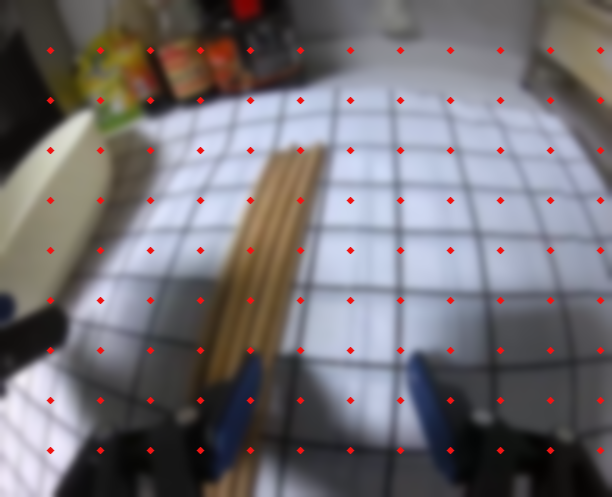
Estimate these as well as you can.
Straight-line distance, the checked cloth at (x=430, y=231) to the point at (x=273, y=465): 0.148 meters.
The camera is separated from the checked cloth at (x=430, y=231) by 0.160 meters.
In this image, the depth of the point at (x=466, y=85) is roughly 0.277 meters.
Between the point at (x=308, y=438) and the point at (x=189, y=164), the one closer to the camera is the point at (x=308, y=438).
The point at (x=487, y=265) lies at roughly 0.141 meters from the camera.
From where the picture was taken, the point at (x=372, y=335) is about 0.133 meters away.
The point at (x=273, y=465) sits 0.105 meters from the camera.
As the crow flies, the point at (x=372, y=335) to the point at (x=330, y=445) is 0.055 meters.
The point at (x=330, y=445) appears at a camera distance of 0.107 meters.
